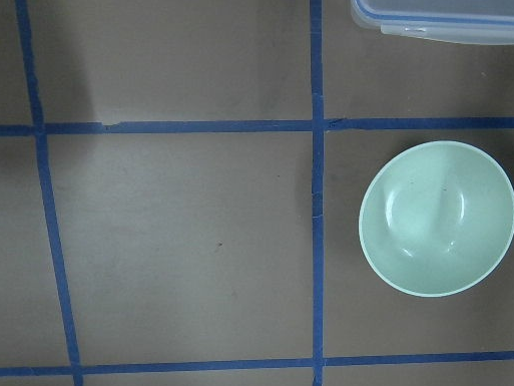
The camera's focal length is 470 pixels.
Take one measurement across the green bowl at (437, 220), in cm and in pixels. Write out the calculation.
True size ≈ 13.5 cm
Edge pixels: (380, 276), (495, 161)
Apparent size = sqrt((495 - 380)^2 + (276 - 161)^2) = 163 px
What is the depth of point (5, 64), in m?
0.393
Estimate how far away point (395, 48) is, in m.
0.406
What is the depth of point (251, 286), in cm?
45.9
